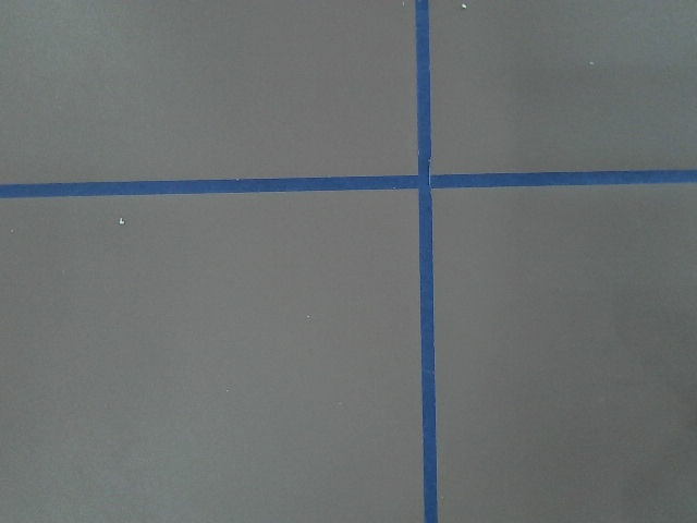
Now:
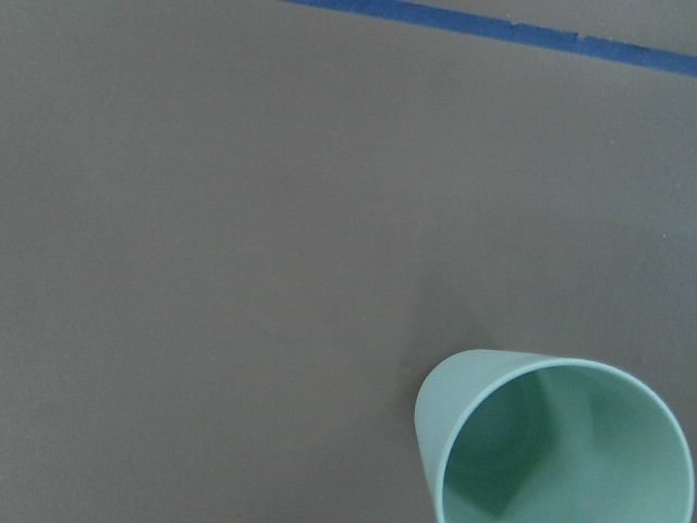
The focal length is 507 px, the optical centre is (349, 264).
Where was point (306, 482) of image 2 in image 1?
[656, 456]
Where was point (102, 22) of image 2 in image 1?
[499, 210]
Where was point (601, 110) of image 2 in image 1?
out of view
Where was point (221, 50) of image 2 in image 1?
[569, 214]
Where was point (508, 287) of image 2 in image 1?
out of view
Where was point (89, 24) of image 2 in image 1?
[491, 213]
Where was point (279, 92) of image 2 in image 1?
[606, 232]
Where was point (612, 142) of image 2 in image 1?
out of view
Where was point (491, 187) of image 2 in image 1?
out of view
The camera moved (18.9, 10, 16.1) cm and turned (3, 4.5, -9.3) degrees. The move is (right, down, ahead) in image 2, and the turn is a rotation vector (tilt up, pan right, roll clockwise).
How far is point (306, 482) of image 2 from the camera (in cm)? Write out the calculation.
In image 1: (656, 456)
Lens distortion: small
With the camera's turn undone = (656, 456) rotated by (-3, -4.5, 9.3) degrees = (575, 522)
Disparity in x = 575 - 306 = 269 px
Pixels from centre = 575 - 349 = 226 px
Depth = (focal length · move right - pixels from centre · move ahead) / disparity = (507 · 18.9 - 226 · 16.1) / 269 = (9582.3 - 3638.6) / 269 = 5943.7 / 269 = 22.1 cm
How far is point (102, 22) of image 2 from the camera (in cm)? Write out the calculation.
In image 1: (499, 210)
Lens distortion: small
With the camera's turn undone = (499, 210) rotated by (-3, -4.5, 9.3) degrees = (461, 259)
Disparity in x = 461 - 102 = 359 px
Pixels from centre = 461 - 349 = 112 px
Depth = (focal length · move right - pixels from centre · move ahead) / disparity = (507 · 18.9 - 112 · 16.1) / 359 = (9582.3 - 1803.2) / 359 = 7779.1 / 359 = 21.7 cm
